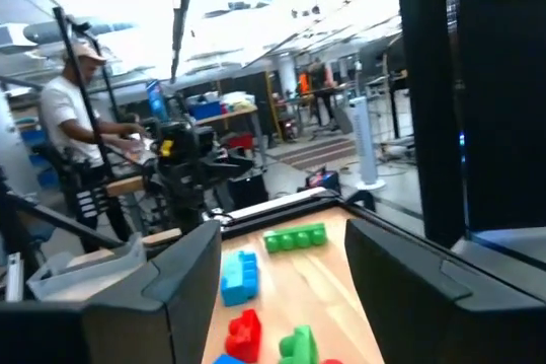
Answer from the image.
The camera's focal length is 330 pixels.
Relative to the gripper's fingertips, the red block at pixel (244, 339) is positioned 2 cm to the left, 27 cm down and 21 cm forward.
